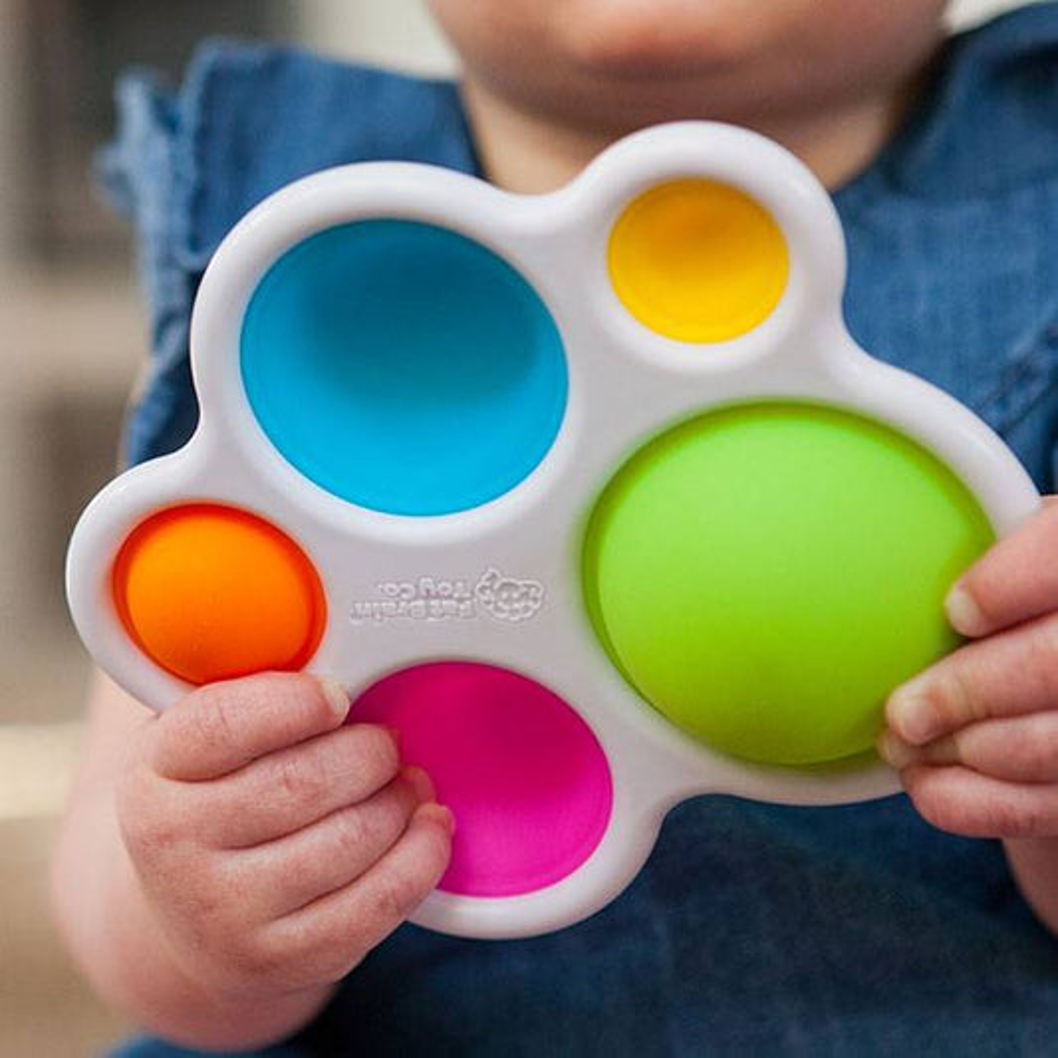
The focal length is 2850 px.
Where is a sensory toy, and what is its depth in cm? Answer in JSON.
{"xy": [552, 505], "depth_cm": 40.3}
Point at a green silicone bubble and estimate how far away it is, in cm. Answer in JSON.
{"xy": [779, 574], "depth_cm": 38.8}
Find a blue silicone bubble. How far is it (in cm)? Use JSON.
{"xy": [405, 368], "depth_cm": 40.8}
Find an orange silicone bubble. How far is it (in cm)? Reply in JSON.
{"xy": [219, 594], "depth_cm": 41.3}
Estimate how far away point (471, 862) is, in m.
0.440
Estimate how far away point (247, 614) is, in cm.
41.4
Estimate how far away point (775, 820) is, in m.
0.493
